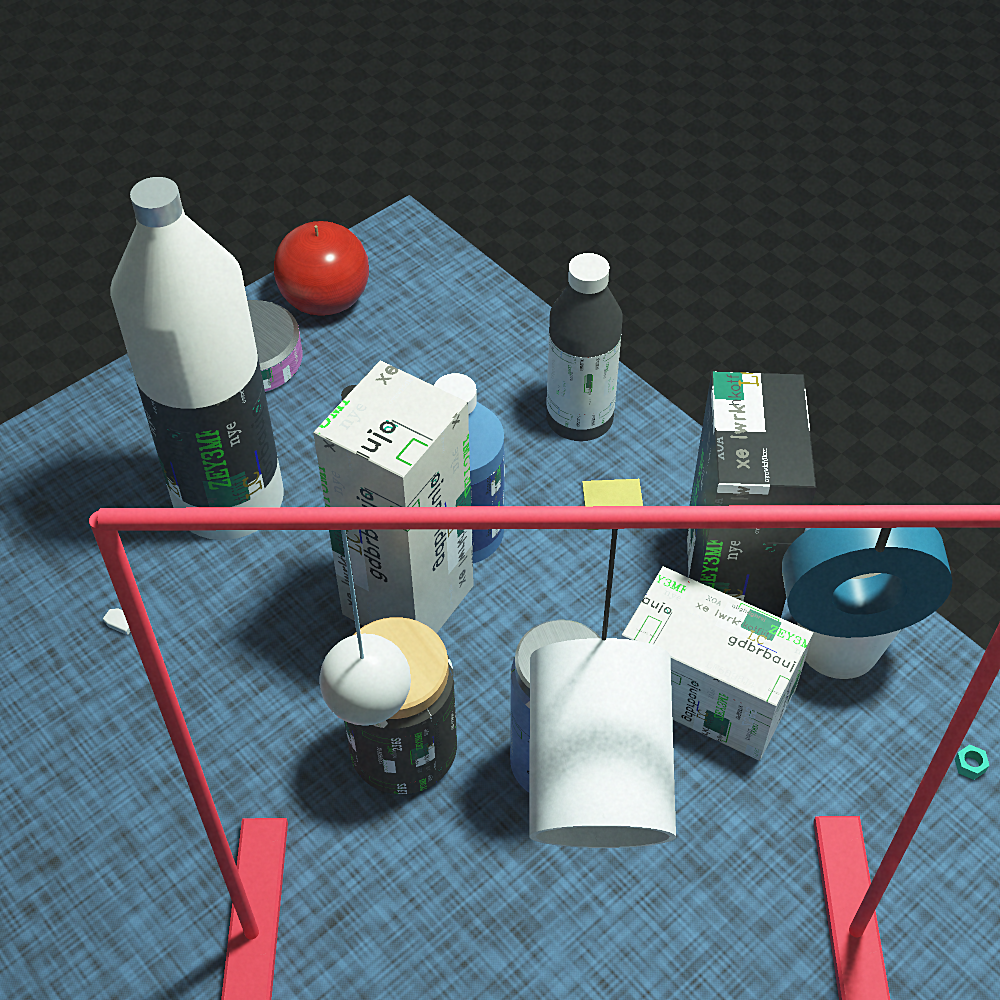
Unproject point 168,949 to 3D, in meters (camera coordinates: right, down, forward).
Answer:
(-0.213, 0.289, 0.937)

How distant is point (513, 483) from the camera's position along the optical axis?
1.170 m

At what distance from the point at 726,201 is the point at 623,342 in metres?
0.396

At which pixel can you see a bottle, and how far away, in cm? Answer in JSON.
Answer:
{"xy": [583, 352], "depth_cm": 111.3}

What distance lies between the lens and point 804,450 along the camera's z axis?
960 millimetres

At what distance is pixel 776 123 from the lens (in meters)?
2.696

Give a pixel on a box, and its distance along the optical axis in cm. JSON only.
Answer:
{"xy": [399, 465], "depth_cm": 90.8}

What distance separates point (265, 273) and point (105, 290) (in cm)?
26.6

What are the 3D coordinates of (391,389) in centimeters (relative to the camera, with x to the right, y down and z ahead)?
(-7.1, -7.2, 94.7)

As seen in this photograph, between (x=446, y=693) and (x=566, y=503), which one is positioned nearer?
(x=446, y=693)

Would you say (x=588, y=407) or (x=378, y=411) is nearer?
(x=378, y=411)

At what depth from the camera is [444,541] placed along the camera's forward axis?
3.326 feet

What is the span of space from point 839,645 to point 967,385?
1406 millimetres

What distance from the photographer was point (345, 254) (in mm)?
1236

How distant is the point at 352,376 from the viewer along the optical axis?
48.88 inches

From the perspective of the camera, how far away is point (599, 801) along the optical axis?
62.8 cm

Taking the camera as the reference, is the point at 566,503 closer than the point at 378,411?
No

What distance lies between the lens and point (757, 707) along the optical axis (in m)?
0.969

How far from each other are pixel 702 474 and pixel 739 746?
0.193 m
